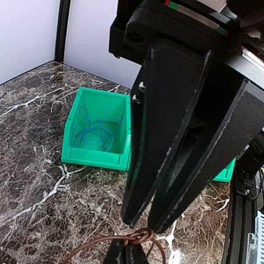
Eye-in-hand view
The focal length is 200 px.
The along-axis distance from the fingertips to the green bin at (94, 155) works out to 24.9 cm.
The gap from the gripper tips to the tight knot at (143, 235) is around 1.3 cm.
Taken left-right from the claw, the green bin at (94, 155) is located 5.2 cm left.
